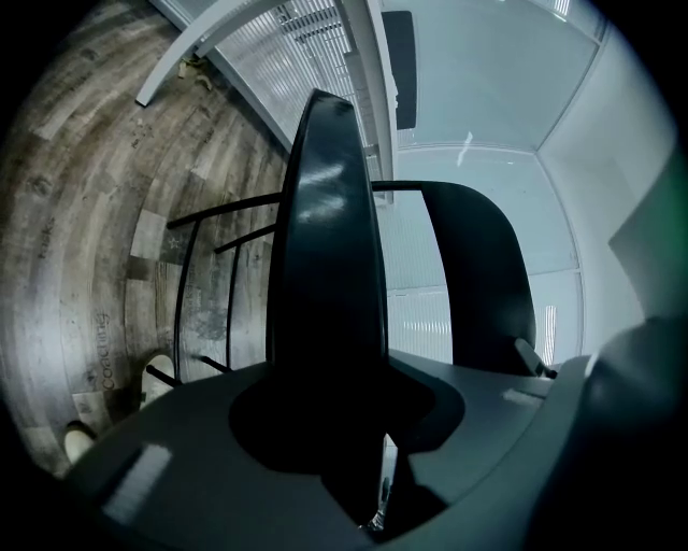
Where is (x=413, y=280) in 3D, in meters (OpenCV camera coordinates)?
(0.462, 0.044, 0.981)

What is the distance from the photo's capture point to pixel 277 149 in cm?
96.8

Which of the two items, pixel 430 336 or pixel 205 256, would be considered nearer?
pixel 205 256

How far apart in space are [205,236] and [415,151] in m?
1.558

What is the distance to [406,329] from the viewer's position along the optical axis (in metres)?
0.949

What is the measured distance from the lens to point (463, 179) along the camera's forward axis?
951 mm

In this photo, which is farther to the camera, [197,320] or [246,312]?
[246,312]

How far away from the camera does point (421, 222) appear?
1012 millimetres

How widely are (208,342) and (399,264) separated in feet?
3.543

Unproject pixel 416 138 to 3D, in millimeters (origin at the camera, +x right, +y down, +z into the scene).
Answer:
(602, -1076, 997)

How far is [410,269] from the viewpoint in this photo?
99.5cm

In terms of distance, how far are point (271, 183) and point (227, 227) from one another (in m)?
0.487

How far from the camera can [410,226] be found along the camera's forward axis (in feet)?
3.385

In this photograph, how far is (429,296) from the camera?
0.938 metres

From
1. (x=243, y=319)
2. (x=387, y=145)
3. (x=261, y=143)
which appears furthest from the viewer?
(x=261, y=143)

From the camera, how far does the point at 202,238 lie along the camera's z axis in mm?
500

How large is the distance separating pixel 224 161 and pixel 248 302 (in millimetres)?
681

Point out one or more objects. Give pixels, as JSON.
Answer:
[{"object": "backrest", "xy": [478, 269]}, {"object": "seat", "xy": [328, 248]}]
